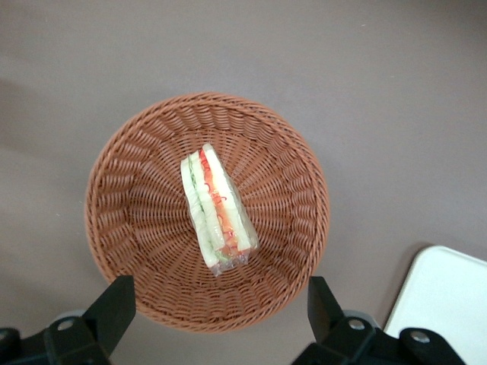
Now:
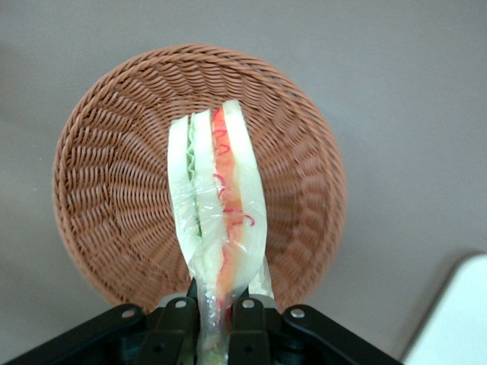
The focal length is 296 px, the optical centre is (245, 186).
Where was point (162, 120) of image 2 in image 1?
[176, 151]
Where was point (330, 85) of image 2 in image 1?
[310, 119]
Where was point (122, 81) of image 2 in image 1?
[147, 122]
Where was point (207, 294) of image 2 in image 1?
moved
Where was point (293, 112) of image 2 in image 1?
[285, 143]
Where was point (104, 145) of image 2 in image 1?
[127, 173]
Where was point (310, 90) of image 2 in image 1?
[295, 124]
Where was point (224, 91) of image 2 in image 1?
[228, 126]
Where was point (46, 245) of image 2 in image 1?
[67, 265]
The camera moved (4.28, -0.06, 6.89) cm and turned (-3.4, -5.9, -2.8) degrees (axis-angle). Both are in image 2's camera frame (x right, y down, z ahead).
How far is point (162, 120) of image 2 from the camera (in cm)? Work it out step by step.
Match in image 1: (176, 151)
Lens distortion: small
With the camera's turn undone = (176, 151) rotated by (3.4, 5.9, 2.8) degrees = (209, 131)
Disparity in x = 209 - 162 = 47 px
Pixels from centre = 209 - 245 = -36 px
Depth = (focal length * move right - pixels from centre * move ahead) / disparity = (296 * 4.28 - (-36) * 6.89) / 47 = (1266.88 - (-248.04)) / 47 = 1514.92 / 47 = 32.2 cm
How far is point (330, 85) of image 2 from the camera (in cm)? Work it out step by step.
Match in image 1: (310, 119)
Lens distortion: small
With the camera's turn undone = (310, 119) rotated by (3.4, 5.9, 2.8) degrees = (348, 102)
Disparity in x = 348 - 330 = 18 px
Pixels from centre = 348 - 245 = 103 px
Depth = (focal length * move right - pixels from centre * move ahead) / disparity = (296 * 4.28 - 103 * 6.89) / 18 = (1266.88 - 709.67) / 18 = 557.21 / 18 = 31.0 cm
